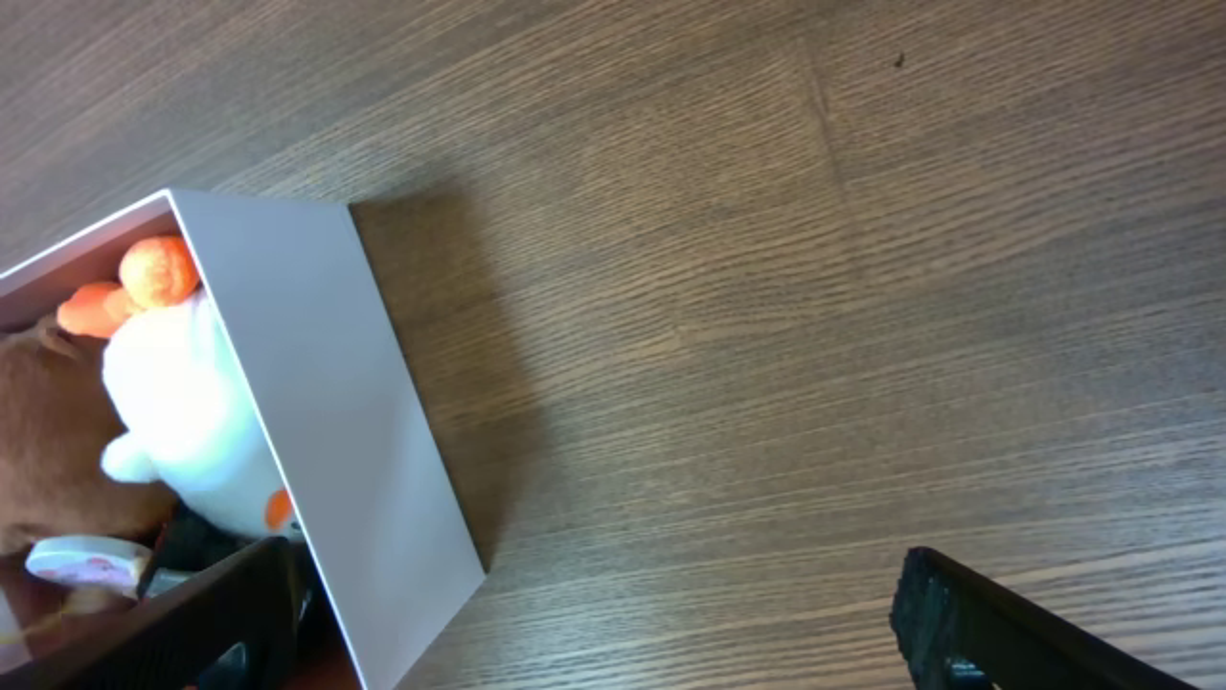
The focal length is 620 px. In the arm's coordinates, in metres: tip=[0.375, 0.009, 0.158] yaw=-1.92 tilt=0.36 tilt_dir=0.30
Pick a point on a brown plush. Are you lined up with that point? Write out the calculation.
Brown plush: at (62, 499)
Where the gripper would land: (701, 369)
Error right in the picture ≈ -0.258 m
Error up in the picture ≈ -0.055 m
Picture right, in the arm's axes = (cos(yaw), sin(yaw)) = (cos(-1.92), sin(-1.92)) = (-0.342, -0.940)
Picture up, in the arm's axes = (-sin(yaw), cos(yaw)) = (0.940, -0.342)
Move = error right × picture right + error up × picture up = -0.258 × (-0.342, -0.940) + (-0.055) × (0.940, -0.342) = (0.037, 0.261) m
Target = tip + move = (0.375, 0.009) + (0.037, 0.261) = (0.412, 0.270) m
Distance to move = √(0.037² + 0.261²) = 0.264 m
Lined up (within 0.02 m)? 0.264 ≥ 0.02, so no
